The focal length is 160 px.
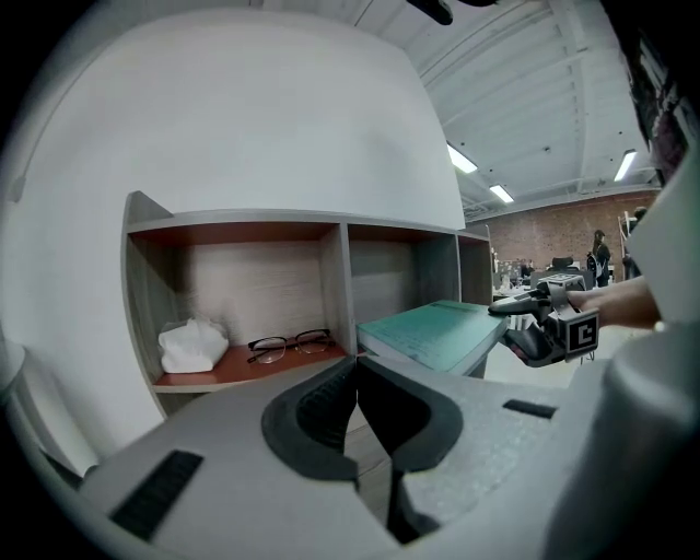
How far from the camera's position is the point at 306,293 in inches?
13.39

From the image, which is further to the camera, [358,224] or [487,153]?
[487,153]

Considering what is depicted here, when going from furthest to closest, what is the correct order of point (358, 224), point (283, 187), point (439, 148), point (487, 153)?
point (487, 153) → point (439, 148) → point (283, 187) → point (358, 224)

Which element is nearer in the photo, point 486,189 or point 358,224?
point 358,224

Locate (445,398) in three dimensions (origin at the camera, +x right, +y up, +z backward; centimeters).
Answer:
(3.9, -5.1, -5.5)

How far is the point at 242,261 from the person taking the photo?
0.921 ft

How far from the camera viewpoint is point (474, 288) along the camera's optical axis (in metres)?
0.547

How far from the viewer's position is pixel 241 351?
9.89 inches

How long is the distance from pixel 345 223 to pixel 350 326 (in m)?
0.152

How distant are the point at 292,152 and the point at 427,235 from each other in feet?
1.236

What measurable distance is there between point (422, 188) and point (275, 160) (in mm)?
467

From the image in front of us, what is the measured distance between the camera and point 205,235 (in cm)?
19.9

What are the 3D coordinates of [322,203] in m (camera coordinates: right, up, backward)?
(-0.069, 0.171, -0.353)

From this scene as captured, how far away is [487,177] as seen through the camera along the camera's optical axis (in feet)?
8.265

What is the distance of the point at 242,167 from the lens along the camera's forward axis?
270 millimetres

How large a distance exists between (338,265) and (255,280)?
173 millimetres

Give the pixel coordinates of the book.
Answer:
(433, 335)

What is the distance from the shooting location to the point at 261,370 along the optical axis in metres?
0.202
